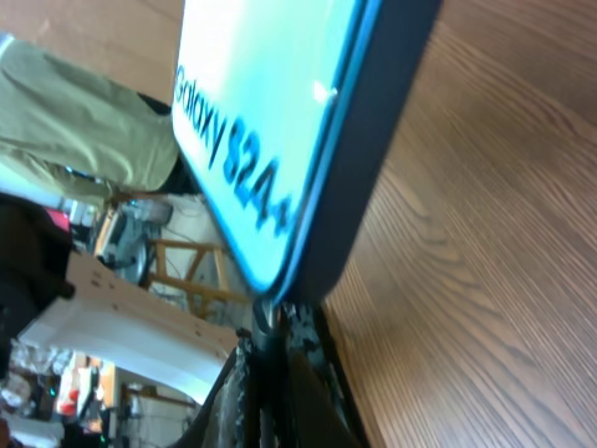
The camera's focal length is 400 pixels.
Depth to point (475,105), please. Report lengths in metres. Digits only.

0.452

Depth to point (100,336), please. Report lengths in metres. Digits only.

0.299

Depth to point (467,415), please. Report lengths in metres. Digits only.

0.364

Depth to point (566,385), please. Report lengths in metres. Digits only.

0.311

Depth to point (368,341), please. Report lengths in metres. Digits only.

0.480

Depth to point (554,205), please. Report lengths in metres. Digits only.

0.356

